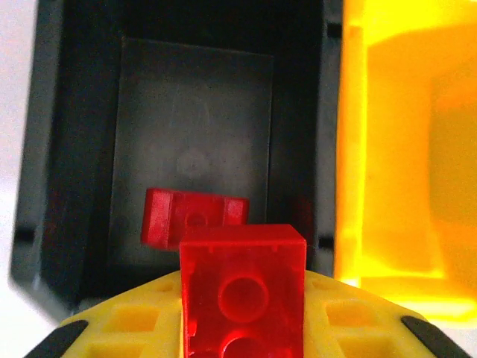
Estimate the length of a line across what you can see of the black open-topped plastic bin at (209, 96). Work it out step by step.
Actual size ≈ 11.6 cm
Edge pixels: (23, 158), (334, 158)
Size in pixels = 334 − 23 = 311 px
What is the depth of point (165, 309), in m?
0.069
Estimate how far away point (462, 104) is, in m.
0.189
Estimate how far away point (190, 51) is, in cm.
18.7
